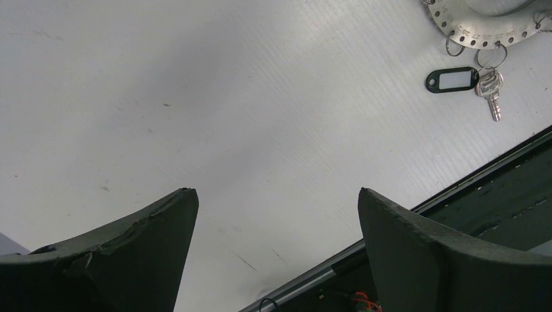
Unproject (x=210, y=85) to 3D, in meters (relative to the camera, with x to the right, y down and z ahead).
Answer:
(-0.065, -0.070, 0.290)

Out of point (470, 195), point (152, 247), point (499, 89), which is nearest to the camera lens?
point (152, 247)

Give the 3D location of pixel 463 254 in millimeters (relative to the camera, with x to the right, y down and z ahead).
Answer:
(43, 23, 66)

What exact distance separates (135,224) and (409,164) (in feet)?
0.975

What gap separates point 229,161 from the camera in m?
0.326

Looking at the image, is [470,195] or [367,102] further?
[470,195]

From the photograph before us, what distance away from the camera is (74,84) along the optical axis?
29.4 centimetres

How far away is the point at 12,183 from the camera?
1.143 feet

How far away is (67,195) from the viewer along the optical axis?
0.353 m

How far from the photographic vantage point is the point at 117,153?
0.327 meters

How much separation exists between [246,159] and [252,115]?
0.168 ft

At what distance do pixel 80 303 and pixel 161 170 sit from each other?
28.3 centimetres

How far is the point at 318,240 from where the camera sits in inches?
14.60

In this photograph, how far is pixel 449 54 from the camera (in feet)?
0.867

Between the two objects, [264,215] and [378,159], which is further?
[264,215]

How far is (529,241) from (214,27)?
0.449 m

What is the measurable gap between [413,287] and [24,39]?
0.368 m

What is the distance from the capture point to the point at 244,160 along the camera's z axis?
0.324 metres

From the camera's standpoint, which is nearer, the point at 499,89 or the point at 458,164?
the point at 499,89

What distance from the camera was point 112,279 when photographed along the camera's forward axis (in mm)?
76

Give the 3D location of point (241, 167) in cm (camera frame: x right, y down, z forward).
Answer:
(-3.8, 1.3, 32.8)

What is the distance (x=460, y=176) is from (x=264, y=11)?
27.2 cm

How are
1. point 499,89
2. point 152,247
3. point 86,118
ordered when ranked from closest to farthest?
point 152,247
point 499,89
point 86,118
